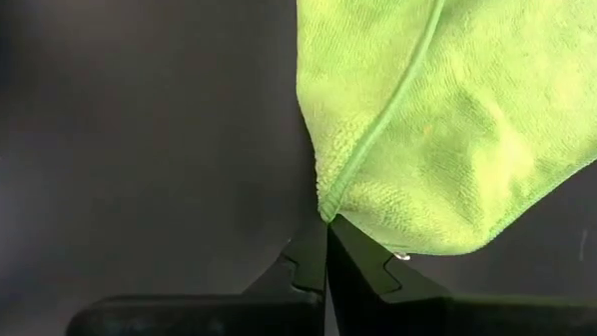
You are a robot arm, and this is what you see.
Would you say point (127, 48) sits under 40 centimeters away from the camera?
Yes.
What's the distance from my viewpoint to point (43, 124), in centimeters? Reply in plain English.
Depth: 18 centimeters.
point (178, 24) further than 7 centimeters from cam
Yes.
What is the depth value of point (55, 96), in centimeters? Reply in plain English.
I'd estimate 18 centimeters.
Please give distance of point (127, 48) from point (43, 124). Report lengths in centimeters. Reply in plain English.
approx 6 centimeters
